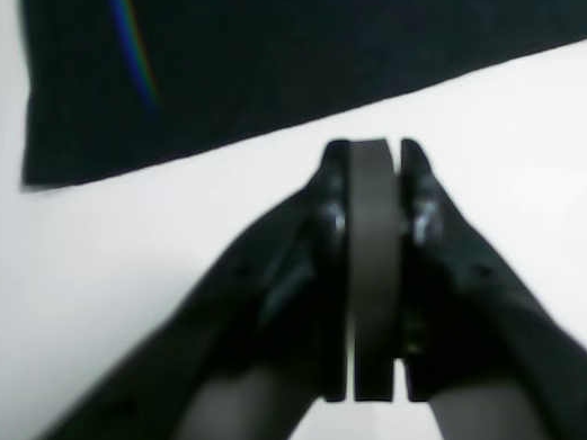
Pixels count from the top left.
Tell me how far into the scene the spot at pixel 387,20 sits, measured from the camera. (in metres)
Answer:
0.204
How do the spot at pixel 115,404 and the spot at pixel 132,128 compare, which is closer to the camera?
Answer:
spot at pixel 115,404
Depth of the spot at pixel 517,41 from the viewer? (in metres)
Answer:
0.186
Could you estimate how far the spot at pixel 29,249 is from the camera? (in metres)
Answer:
0.223
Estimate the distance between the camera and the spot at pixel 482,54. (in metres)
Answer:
0.189
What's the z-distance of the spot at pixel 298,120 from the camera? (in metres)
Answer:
0.203
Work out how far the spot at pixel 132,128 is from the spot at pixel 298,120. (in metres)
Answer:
0.062
